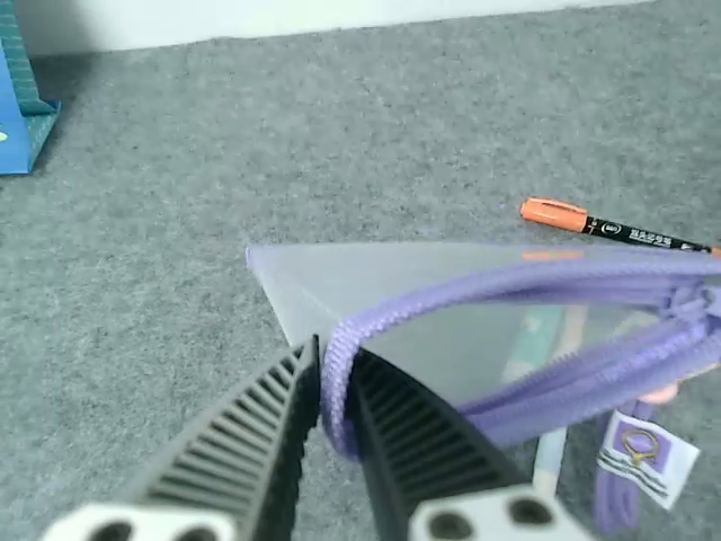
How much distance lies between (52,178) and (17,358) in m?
0.144

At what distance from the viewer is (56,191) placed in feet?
1.227

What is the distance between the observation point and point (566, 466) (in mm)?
263

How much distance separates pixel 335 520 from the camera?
254 millimetres

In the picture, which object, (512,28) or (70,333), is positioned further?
(512,28)

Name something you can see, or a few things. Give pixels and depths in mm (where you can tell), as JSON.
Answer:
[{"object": "purple zip tag", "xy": [641, 450]}, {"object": "orange-capped marker", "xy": [632, 232], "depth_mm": 322}]

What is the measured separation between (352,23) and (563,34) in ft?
0.606

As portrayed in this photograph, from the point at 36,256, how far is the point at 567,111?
398 millimetres

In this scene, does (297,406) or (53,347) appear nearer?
(297,406)

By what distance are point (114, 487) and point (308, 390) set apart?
8.42 inches

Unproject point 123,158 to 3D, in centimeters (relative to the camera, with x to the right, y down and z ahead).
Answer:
(-17.8, -8.6, 38.8)

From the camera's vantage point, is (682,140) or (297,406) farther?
(682,140)

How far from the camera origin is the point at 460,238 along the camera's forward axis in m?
0.337

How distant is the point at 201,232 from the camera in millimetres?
348

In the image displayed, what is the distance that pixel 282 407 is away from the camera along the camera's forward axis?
98 mm

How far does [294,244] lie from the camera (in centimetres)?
34.1

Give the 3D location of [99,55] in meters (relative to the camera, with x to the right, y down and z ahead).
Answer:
(-0.230, -0.191, 0.454)

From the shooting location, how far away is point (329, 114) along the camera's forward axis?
0.403 metres
